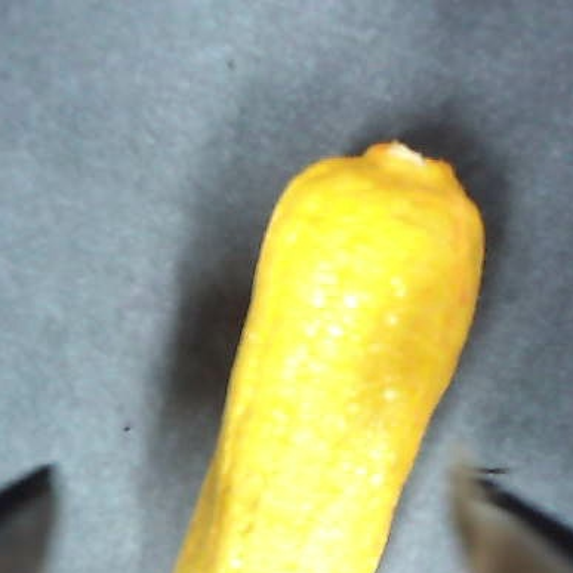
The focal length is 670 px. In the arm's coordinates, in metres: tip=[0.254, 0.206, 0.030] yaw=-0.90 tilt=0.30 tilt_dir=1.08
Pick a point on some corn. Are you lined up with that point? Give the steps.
Corn: at (326, 430)
Spot straight below the gripper: (259, 482)
Offset right in the image ≈ 0.013 m
Offset up in the image ≈ 0.014 m
Image right, in the arm's axes = (cos(yaw), sin(yaw)) = (cos(-0.90), sin(-0.90)) = (0.622, -0.783)
Image up, in the arm's axes = (-sin(yaw), cos(yaw)) = (0.783, 0.622)
Move = offset right × image right + offset up × image up = 0.013 × (0.622, -0.783) + 0.014 × (0.783, 0.622) = (0.019, -0.001) m
Target = tip + move = (0.254, 0.206) + (0.019, -0.001) = (0.273, 0.205) m
Distance to move = √(0.019² + (-0.001)²) = 0.019 m
Lined up (within 0.02 m)? 0.019 < 0.02, so yes
